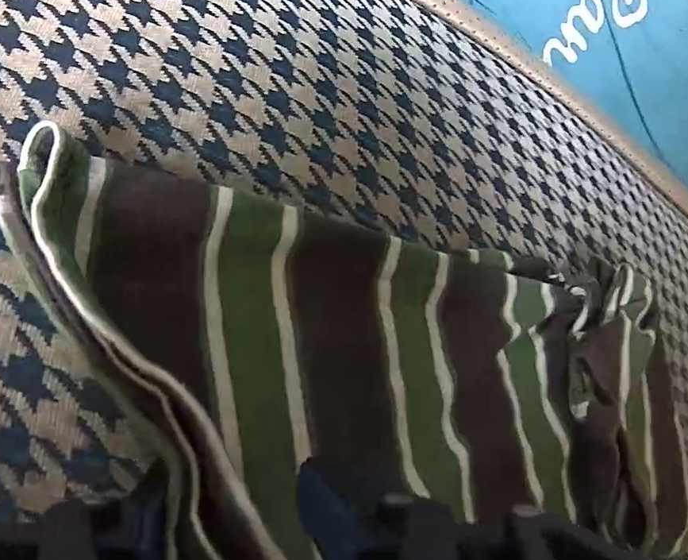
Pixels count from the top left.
Query: How much further from the camera does pixel (370, 307) appear to be than pixel (32, 337)? No need to be exact.
Result: 8 cm.
Query: How much further from the camera does pixel (223, 271) appear to be than pixel (9, 490)? No need to be exact.
Result: 7 cm.
Query: How much further from the camera does pixel (474, 491) appear to be than pixel (18, 461)? No need to be exact.
Result: 9 cm.
